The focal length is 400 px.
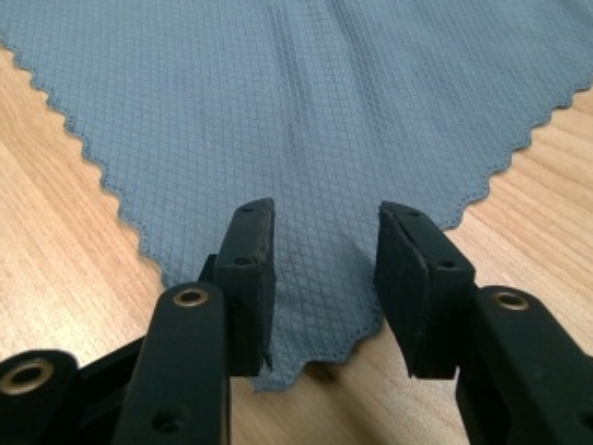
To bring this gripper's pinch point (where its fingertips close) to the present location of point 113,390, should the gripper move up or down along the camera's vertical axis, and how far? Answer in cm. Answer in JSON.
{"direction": "down", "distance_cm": 2.0}

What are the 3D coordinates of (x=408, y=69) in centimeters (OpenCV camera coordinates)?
(4.1, -5.7, 14.9)

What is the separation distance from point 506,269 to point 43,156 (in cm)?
14.5

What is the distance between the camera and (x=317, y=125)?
5.34 inches

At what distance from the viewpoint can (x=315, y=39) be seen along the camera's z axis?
0.508 ft

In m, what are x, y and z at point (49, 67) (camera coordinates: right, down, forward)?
(-0.090, -0.057, 0.145)

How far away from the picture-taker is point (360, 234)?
0.118 meters

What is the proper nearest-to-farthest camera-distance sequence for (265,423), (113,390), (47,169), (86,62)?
(113,390), (265,423), (47,169), (86,62)

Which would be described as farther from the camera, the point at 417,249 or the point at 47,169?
the point at 47,169

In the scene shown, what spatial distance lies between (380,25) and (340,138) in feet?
0.198

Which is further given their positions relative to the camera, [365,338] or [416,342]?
[365,338]

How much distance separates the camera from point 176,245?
4.51 inches

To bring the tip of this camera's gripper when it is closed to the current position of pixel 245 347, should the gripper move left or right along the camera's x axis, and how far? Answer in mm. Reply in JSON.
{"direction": "left", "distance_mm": 17}

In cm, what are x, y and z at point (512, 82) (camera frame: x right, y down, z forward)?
(7.9, -5.1, 14.7)

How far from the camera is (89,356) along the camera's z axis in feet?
0.327

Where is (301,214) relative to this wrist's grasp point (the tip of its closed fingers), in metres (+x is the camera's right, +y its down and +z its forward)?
(-0.007, -0.009, 0.008)

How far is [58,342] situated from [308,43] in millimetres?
130

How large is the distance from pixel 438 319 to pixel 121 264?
8.4 cm

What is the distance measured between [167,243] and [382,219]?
2.40 inches

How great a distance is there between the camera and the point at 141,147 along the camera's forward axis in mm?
130

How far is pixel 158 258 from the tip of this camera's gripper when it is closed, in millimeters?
47

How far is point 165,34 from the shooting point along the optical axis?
0.155m

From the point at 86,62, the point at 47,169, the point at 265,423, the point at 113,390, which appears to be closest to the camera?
the point at 113,390

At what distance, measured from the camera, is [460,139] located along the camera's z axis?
134 mm

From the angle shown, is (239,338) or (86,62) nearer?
(239,338)

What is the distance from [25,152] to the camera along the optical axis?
0.420 feet

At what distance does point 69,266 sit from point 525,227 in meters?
0.132
